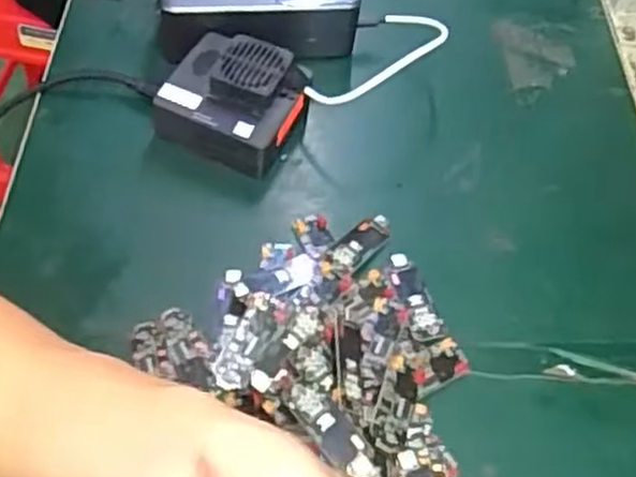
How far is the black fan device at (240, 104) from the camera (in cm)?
48.1
